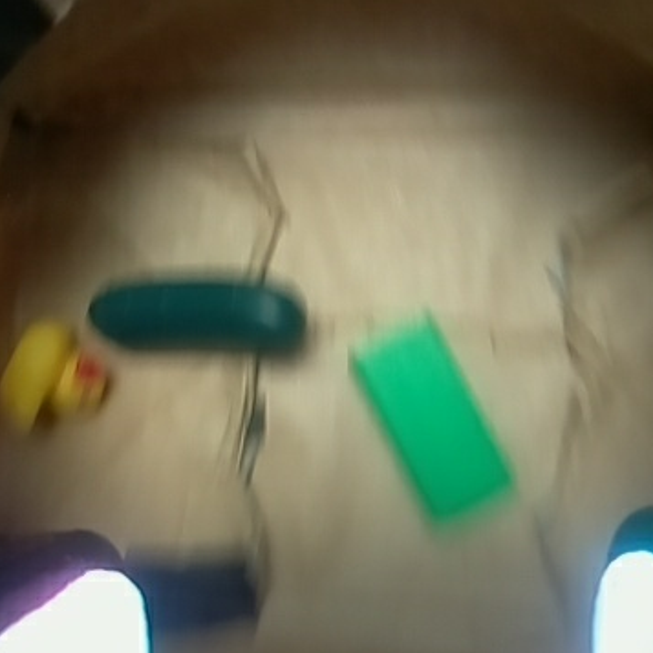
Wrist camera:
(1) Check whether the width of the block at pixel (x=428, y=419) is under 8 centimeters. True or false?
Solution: True
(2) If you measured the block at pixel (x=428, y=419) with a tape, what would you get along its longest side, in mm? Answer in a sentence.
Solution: The longest visible dimension of the block at pixel (x=428, y=419) is 64 millimeters.
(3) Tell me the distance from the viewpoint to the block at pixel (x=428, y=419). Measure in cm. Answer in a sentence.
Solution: Relative to the camera, the block at pixel (x=428, y=419) sits at a depth of 19.8 centimeters.
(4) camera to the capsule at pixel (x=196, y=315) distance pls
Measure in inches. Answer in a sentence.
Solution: Relative to the camera, the capsule at pixel (x=196, y=315) sits at a depth of 7.6 inches.
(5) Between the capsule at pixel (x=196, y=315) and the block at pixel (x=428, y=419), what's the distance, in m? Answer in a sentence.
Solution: Measured in 3D, the distance from the capsule at pixel (x=196, y=315) to the block at pixel (x=428, y=419) is 0.082 meters.
